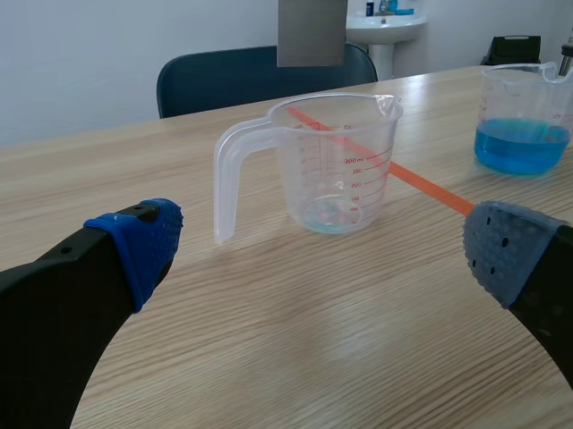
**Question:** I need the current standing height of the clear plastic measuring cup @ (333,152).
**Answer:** Approximately 8.8 centimetres.

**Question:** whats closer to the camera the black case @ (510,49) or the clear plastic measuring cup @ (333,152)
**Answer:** The clear plastic measuring cup.

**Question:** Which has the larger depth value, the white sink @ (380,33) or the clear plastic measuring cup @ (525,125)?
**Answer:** The white sink.

